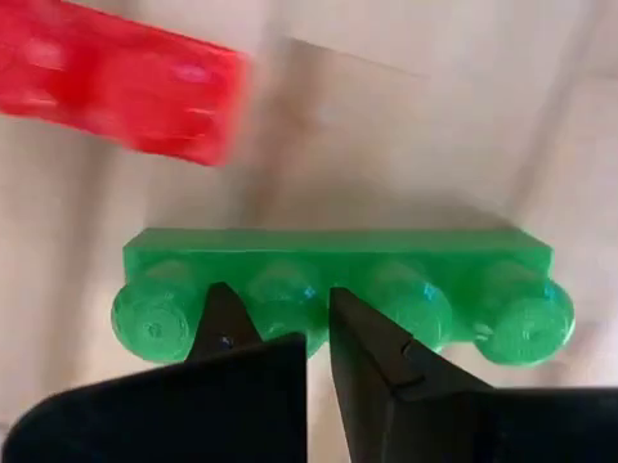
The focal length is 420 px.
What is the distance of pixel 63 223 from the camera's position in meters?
0.126

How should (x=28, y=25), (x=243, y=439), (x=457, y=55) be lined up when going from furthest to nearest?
(x=457, y=55) > (x=28, y=25) > (x=243, y=439)

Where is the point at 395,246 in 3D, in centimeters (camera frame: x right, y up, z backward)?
(2.4, -0.4, -11.5)

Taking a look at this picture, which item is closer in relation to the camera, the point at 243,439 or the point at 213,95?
the point at 243,439

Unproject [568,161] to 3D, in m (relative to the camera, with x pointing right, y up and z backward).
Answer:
(0.077, 0.021, -0.126)

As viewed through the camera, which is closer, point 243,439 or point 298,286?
point 243,439

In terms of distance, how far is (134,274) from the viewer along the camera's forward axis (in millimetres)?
108

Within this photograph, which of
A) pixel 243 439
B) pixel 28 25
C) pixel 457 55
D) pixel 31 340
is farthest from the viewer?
pixel 31 340

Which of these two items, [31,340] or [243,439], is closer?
[243,439]

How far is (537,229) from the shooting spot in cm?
13.2

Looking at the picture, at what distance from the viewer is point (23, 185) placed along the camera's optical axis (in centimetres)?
12.2

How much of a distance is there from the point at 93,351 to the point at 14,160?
6.7 cm

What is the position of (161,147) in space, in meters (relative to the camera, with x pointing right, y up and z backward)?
(-0.037, 0.021, -0.102)

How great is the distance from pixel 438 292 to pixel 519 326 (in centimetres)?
2.1

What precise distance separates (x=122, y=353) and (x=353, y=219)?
0.298 ft

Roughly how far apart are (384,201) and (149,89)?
0.237 feet

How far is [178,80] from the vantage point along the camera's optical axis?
0.095 m

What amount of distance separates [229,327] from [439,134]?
0.272 feet

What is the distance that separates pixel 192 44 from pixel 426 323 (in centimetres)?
8.8

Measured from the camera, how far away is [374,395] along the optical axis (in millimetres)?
70

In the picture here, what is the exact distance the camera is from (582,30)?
11.5 centimetres

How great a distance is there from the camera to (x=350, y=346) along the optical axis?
8.4cm

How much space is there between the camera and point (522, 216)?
13.1cm
